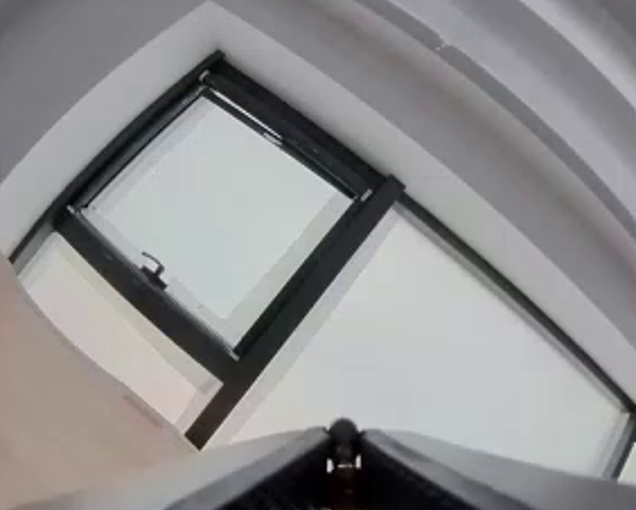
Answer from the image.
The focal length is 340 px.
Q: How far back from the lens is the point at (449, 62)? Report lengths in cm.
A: 96
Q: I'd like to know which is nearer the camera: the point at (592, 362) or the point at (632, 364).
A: point at (632, 364)
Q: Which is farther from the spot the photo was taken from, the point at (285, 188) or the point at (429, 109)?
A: point at (285, 188)
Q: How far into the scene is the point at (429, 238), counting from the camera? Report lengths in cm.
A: 133
